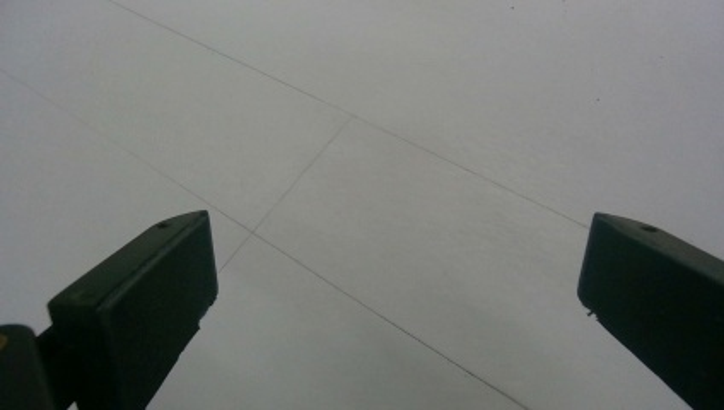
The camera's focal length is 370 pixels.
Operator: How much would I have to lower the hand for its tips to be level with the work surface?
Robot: 2.8 inches
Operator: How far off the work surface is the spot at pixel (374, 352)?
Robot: 0.0 inches
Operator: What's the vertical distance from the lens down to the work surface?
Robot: 6.9 inches
